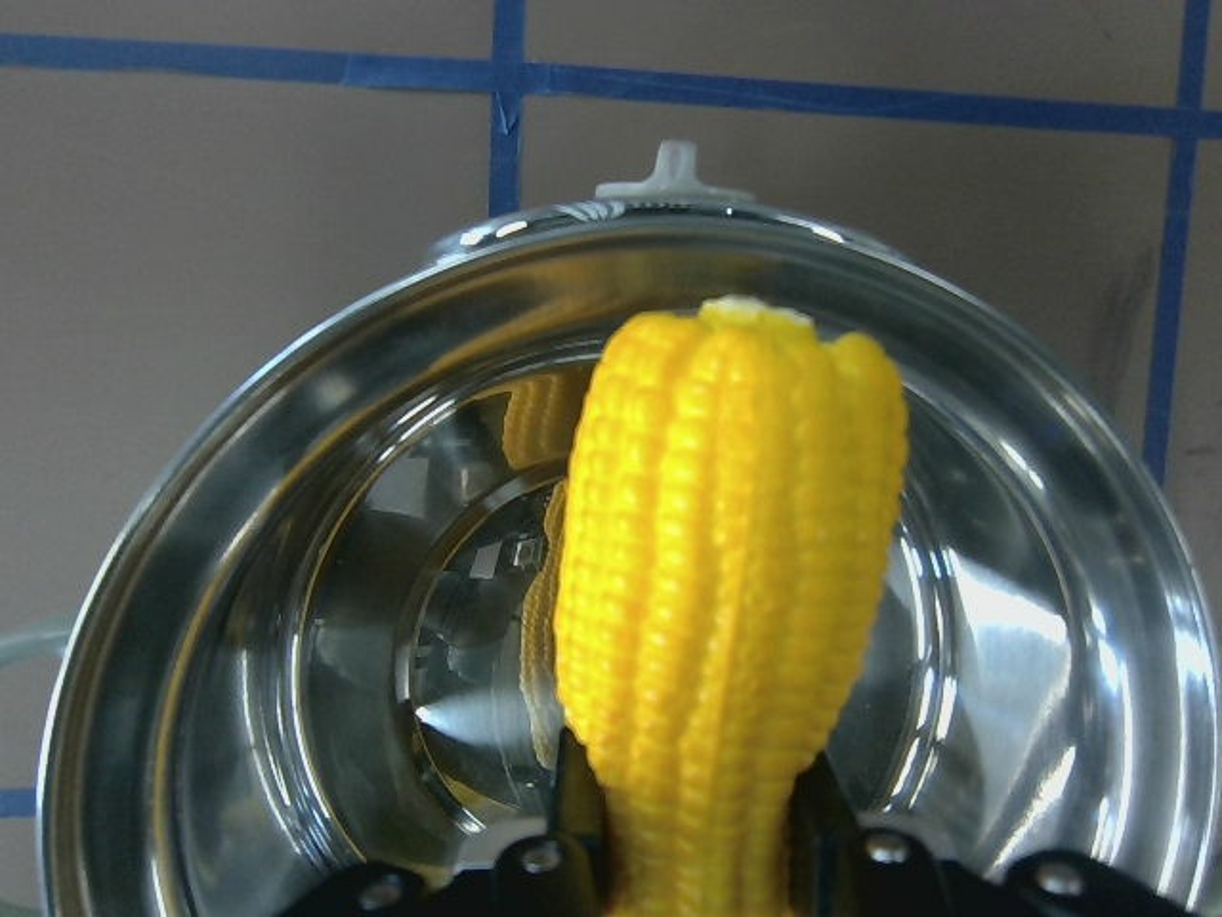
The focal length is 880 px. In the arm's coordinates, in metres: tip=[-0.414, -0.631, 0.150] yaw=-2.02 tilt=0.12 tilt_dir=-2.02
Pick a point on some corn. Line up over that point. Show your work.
Corn: pixel (739, 449)
Going straight down, the gripper lands at: (684, 778)
Offset right in the image ≈ 0.002 m
Offset up in the image ≈ 0.063 m
Image right, in the arm's axes = (cos(yaw), sin(yaw)) = (cos(-2.02), sin(-2.02)) = (-0.434, -0.901)
Image up, in the arm's axes = (-sin(yaw), cos(yaw)) = (0.901, -0.434)
Move = offset right · image right + offset up · image up = 0.002 · (-0.434, -0.901) + 0.063 · (0.901, -0.434) = (0.056, -0.029) m
Goal = tip + move = (-0.414, -0.631) + (0.056, -0.029) = (-0.358, -0.660) m
Length of the move = √(0.056² + (-0.029)²) = 0.063 m
Lined up to begin with (within 0.02 m)? 0.063 ≥ 0.02, so no
